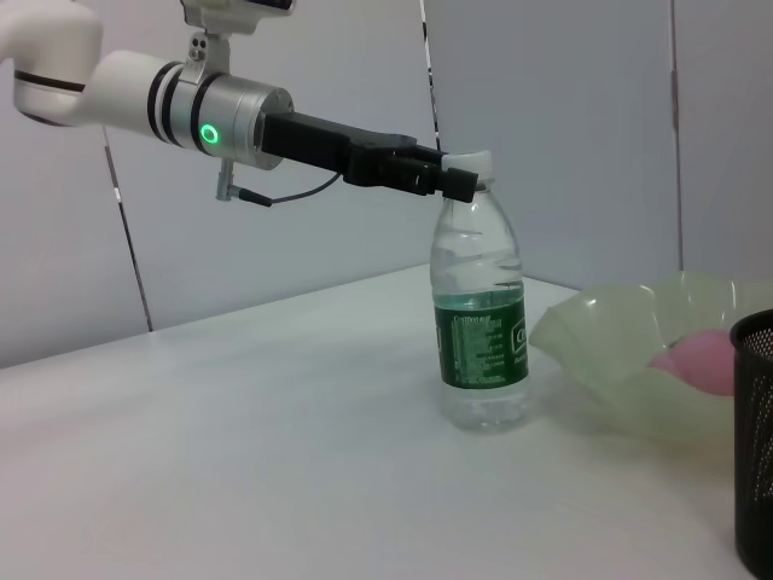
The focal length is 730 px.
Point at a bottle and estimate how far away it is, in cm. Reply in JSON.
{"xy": [476, 254], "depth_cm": 45.2}
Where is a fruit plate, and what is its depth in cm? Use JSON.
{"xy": [608, 331], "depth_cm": 54.8}
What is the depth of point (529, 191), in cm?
80.6
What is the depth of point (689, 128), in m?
0.59
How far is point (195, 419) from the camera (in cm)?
56.8
